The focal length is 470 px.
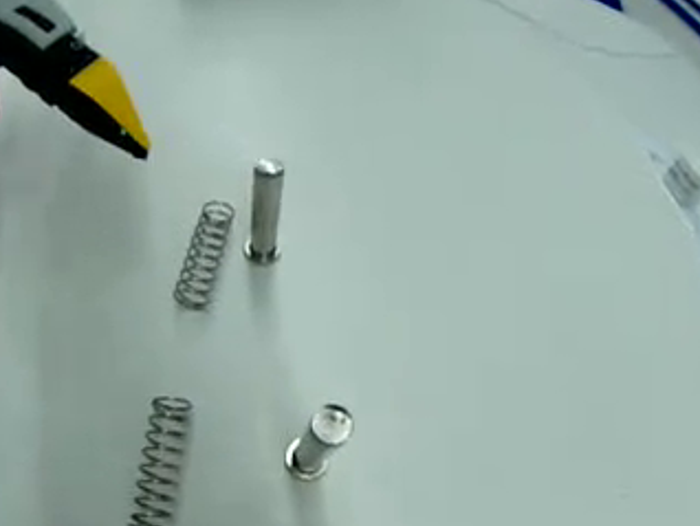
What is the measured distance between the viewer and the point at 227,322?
0.627ft

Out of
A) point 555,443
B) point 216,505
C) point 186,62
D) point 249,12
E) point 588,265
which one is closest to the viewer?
point 216,505

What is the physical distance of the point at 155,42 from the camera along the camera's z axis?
30.9 cm

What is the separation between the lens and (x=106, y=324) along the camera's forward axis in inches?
7.03

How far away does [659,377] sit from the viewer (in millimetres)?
230

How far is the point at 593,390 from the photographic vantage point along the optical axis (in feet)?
0.698

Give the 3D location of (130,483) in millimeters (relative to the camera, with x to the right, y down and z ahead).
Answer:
(-81, 80, 145)

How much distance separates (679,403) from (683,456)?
0.108 feet

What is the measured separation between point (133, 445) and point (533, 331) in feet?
0.638

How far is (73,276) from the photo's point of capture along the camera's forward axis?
0.188 m

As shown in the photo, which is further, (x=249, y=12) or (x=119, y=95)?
(x=249, y=12)

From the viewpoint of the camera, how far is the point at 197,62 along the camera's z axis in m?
0.298

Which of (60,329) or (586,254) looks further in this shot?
(586,254)

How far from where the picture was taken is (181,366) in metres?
0.176

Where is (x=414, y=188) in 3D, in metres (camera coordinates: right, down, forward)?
(0.037, -0.043, 0.260)

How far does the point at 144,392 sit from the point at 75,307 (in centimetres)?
5.4

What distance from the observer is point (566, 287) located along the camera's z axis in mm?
247

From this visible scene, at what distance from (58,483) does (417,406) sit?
151mm

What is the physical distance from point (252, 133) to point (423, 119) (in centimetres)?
11.4

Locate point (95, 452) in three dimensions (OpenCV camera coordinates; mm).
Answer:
(-97, 70, 148)

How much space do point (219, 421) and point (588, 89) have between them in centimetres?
46.3

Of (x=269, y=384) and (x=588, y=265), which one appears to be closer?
(x=269, y=384)

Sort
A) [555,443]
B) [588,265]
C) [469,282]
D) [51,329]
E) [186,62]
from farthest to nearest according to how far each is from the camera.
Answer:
[186,62]
[588,265]
[469,282]
[555,443]
[51,329]
